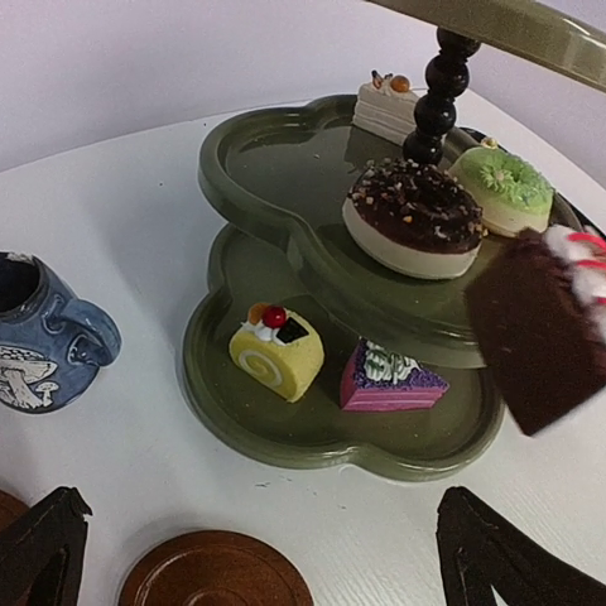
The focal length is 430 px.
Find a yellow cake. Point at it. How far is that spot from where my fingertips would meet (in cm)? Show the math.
Where the fingertips would meet: pixel (264, 518), depth ≈ 9.3 cm
Yellow cake: pixel (278, 347), depth ≈ 26.1 cm
Ahead = object depth - fingertip depth = 26.1 - 9.3 = 16.8 cm
Right of the fingertips ≈ 0.8 cm
Down from the fingertips ≈ -2.1 cm
Distance = sqrt(ahead^2 + right^2 + down^2) = sqrt(16.8^2 + 0.8^2 + (-2.1)^2) = 16.9 cm
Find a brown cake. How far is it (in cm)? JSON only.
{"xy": [556, 316], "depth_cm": 8.9}
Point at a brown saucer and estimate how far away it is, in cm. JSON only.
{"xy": [207, 567], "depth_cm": 21.0}
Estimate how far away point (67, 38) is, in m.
0.383
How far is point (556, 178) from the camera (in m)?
0.587
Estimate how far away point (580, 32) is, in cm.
8.8
